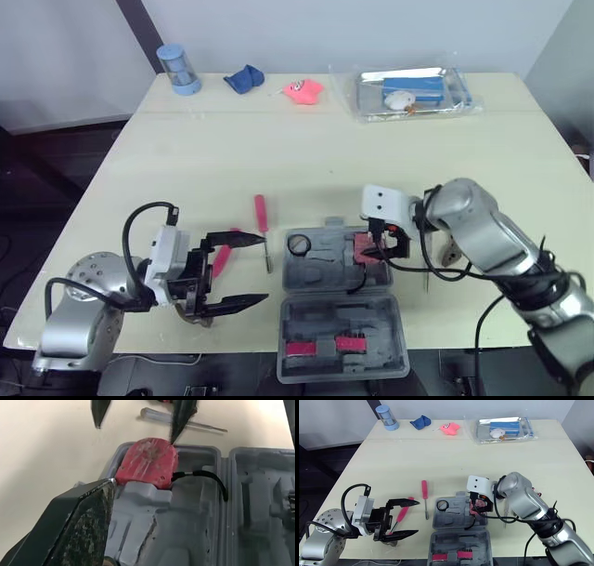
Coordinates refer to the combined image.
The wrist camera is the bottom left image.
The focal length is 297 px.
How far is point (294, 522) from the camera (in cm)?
25.0
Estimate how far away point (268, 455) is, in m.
0.323
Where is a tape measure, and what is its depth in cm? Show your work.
Pixel: (147, 463)
Opposite edges: (123, 459), (177, 465)
Apparent size = √((177 − 123)² + (465 − 459)²) = 54 px
Real size ≈ 5.9 cm
Distance = focal length × real size ÷ apparent size = 297 × 5.9 ÷ 54 = 32.5 cm
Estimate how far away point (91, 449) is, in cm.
36.8
